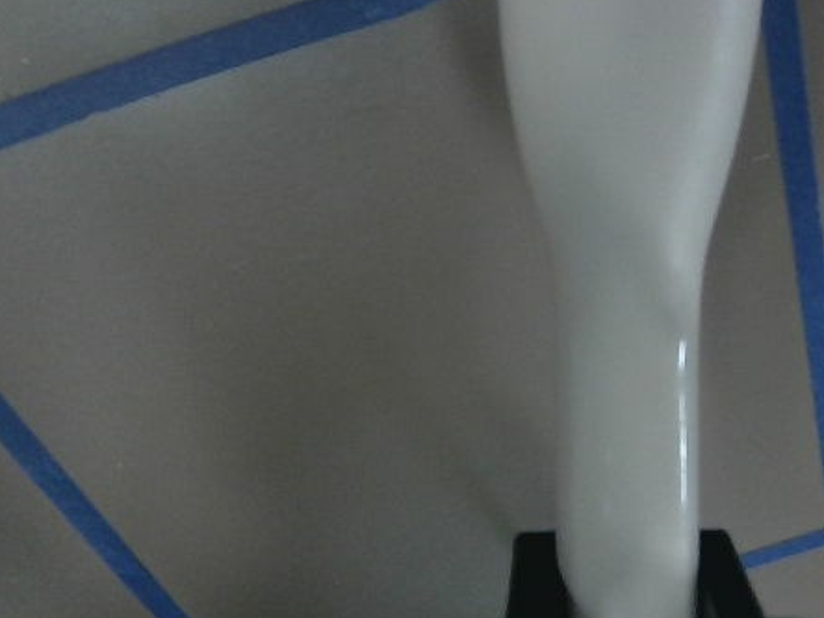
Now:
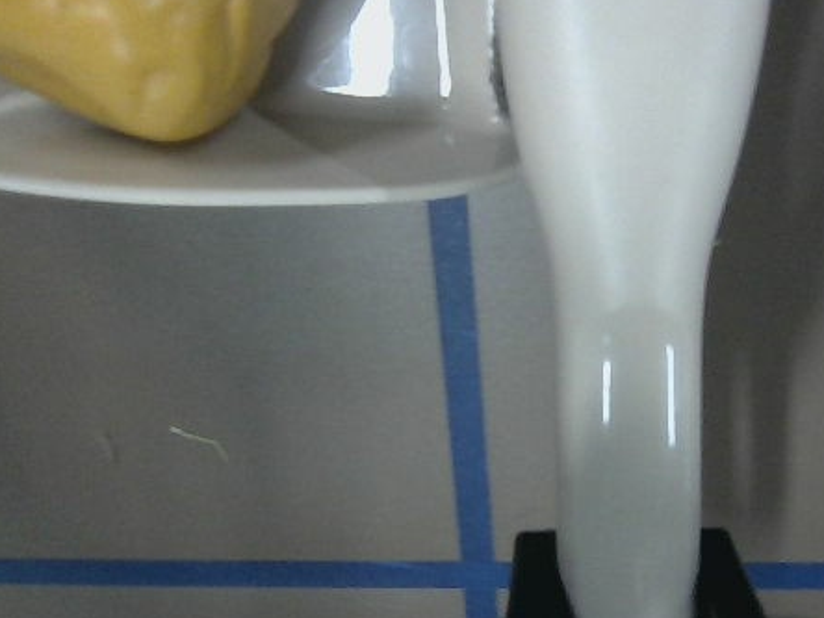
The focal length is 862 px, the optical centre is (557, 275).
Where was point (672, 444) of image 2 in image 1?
moved
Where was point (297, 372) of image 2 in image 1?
out of view
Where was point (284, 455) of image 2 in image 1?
out of view
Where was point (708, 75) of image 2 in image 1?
moved
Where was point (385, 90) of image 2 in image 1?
out of view
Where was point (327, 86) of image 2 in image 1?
out of view
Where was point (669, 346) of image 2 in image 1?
moved
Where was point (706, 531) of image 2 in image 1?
on the gripper
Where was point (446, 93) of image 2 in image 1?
out of view
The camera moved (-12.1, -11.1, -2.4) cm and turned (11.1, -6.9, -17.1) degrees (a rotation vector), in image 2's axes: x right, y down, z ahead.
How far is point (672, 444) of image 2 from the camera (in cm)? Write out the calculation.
Match in image 1: it moved, so can't triangulate
Depth by eye ≈ 12.4 cm
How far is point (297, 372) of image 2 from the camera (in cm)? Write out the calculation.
Match in image 1: out of view, so can't triangulate
Depth by eye ≈ 22.4 cm
